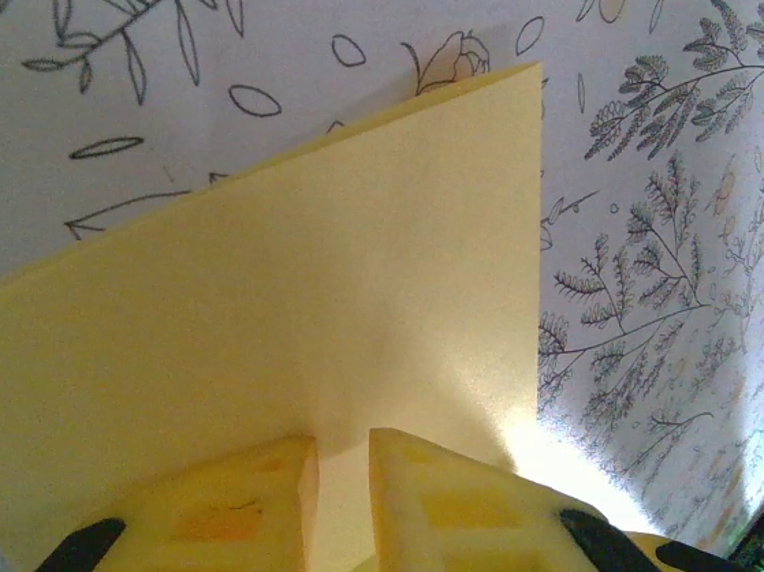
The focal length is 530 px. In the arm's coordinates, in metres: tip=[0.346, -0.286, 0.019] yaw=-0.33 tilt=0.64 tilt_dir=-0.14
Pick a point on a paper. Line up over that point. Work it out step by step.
Paper: pixel (301, 290)
Going straight down, the gripper lands at: (336, 452)
Gap right in the image ≈ -0.007 m
Gap up in the image ≈ 0.033 m
Image right, in the arm's axes = (cos(yaw), sin(yaw)) = (cos(-0.33), sin(-0.33)) = (0.946, -0.324)
Image up, in the arm's axes = (-sin(yaw), cos(yaw)) = (0.324, 0.946)
Move = gap right × image right + gap up × image up = -0.007 × (0.946, -0.324) + 0.033 × (0.324, 0.946) = (0.004, 0.033) m
Target = tip + move = (0.346, -0.286) + (0.004, 0.033) = (0.350, -0.253) m
Distance to move = √(0.004² + 0.033²) = 0.033 m
Lined up already (within 0.02 m)? 0.033 ≥ 0.02, so no
